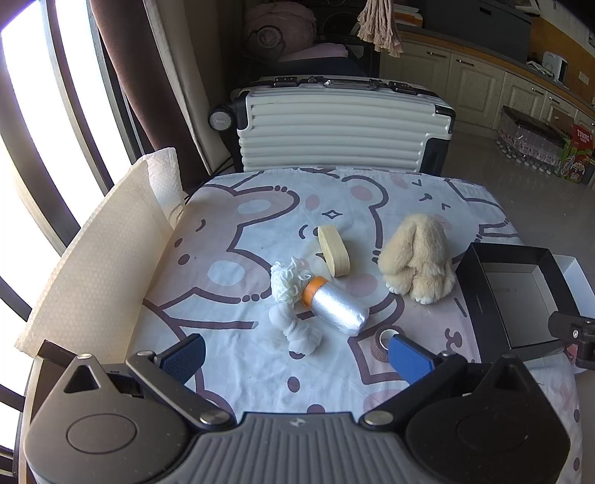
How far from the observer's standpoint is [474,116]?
1.13 meters

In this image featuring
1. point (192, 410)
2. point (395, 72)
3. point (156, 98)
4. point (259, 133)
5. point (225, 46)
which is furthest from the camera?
point (395, 72)

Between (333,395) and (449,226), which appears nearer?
(333,395)

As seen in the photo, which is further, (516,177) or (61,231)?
(516,177)

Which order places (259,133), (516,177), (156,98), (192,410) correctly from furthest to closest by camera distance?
1. (516,177)
2. (259,133)
3. (156,98)
4. (192,410)

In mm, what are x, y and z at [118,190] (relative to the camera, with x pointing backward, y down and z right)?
(-390, -141, -306)

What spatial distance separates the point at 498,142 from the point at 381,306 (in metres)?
1.51

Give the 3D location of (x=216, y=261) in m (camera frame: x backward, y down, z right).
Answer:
(-0.460, -0.019, -0.137)

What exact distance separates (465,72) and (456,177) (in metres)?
0.69

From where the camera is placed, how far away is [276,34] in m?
0.53

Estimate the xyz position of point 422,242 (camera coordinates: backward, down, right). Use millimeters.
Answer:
(-367, -43, 178)

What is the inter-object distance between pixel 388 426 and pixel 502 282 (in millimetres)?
483

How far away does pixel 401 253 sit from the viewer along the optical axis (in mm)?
370

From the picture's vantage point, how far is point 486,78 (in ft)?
3.06

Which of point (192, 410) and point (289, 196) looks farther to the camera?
point (289, 196)

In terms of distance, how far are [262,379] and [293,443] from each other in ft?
0.98

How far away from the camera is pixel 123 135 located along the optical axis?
486mm

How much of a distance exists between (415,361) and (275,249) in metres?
0.38

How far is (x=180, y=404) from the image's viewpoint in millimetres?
64

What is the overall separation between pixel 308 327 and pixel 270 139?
0.43 m

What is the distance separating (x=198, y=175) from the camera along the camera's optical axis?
24.35 inches

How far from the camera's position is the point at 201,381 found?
1.096ft

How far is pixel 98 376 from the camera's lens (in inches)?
2.69
